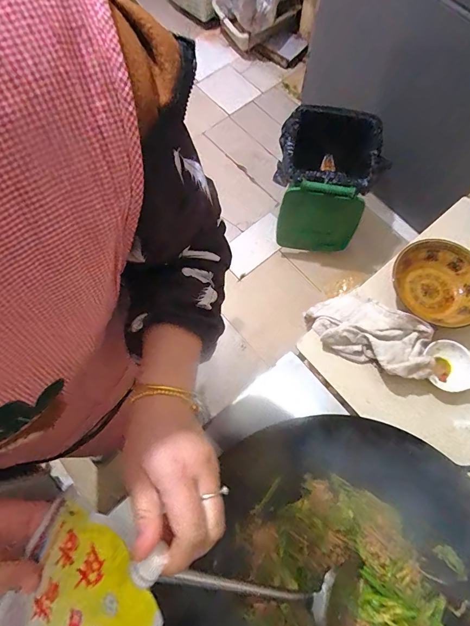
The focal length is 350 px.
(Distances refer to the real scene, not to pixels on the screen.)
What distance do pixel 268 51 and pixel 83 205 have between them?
6.139 ft

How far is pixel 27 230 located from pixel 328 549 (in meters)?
0.656

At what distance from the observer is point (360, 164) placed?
4.102 feet

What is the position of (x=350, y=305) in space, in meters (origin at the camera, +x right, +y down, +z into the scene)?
(0.256, -0.016, 0.765)

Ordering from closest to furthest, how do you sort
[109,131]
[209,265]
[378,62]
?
[109,131], [209,265], [378,62]

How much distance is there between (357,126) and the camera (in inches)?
46.50

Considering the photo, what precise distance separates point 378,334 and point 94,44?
2.164 feet

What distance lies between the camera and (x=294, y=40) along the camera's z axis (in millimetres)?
1553

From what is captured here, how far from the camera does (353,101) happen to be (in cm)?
141.4

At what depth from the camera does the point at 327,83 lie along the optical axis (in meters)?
1.485

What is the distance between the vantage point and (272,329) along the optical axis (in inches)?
58.24

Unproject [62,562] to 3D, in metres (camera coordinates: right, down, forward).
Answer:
(-0.140, 0.202, 0.281)

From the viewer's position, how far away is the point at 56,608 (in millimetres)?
260

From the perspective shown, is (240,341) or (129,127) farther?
(240,341)

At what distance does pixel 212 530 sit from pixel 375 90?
154.8cm

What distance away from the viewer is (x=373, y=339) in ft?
2.277

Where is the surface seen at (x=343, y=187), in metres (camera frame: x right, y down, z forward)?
(0.358, -0.416, 1.146)

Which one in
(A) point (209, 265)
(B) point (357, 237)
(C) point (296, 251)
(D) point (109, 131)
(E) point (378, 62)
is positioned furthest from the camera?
(B) point (357, 237)

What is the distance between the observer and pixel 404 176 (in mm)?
1472

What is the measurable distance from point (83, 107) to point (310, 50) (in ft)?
5.564

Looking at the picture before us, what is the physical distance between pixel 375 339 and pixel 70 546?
0.600m

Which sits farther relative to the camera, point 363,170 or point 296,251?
point 296,251

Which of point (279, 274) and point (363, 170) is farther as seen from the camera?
point (279, 274)
